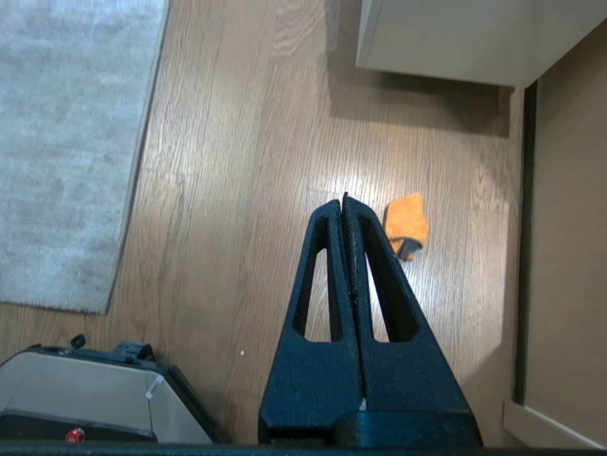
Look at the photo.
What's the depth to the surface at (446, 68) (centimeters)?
Maybe 84.0 cm.
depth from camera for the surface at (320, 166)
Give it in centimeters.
Depth: 95.1 cm.
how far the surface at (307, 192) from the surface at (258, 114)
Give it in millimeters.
They're about 225 mm apart.
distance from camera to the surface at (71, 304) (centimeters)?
About 88.3 cm.
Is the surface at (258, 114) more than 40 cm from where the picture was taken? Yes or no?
yes
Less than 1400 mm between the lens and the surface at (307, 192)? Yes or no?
yes
